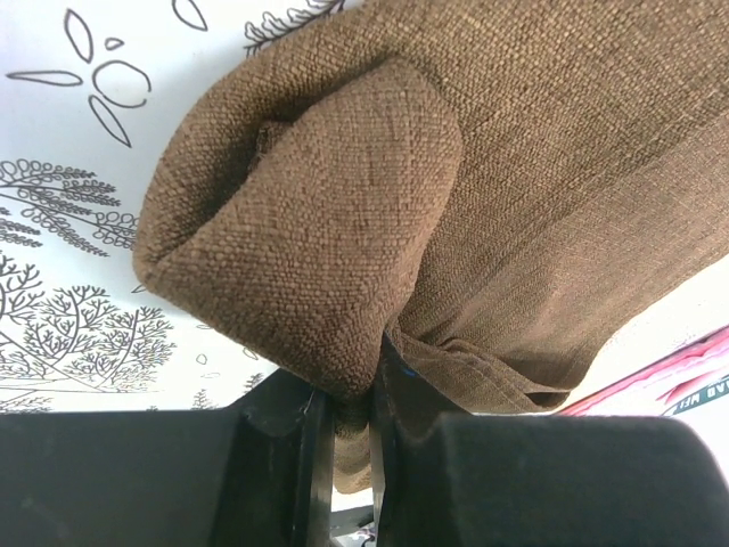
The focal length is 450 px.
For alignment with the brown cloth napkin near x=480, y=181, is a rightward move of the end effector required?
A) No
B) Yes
B
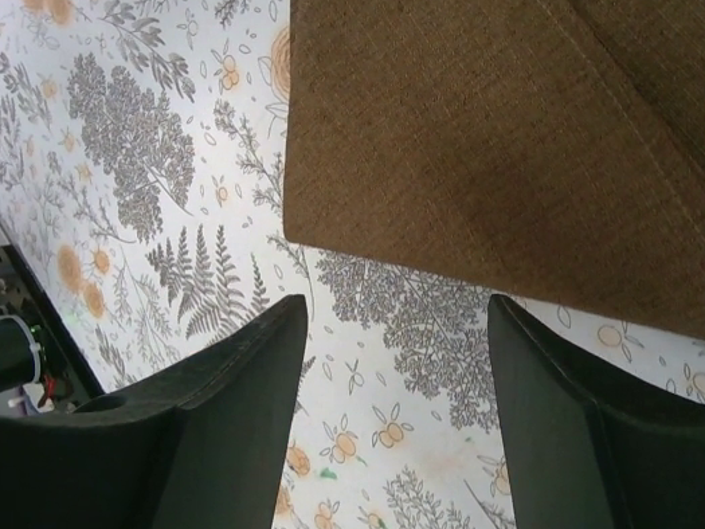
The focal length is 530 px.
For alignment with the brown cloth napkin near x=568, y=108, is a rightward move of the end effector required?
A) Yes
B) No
A
